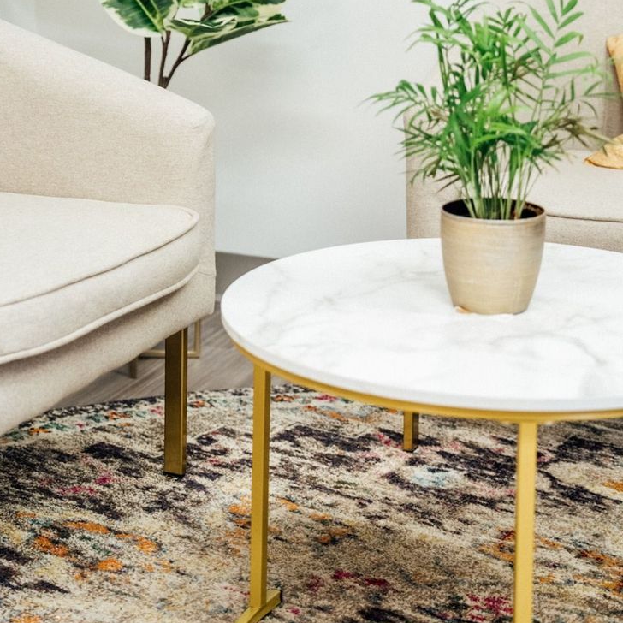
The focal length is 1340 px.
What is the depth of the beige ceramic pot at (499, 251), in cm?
163.9
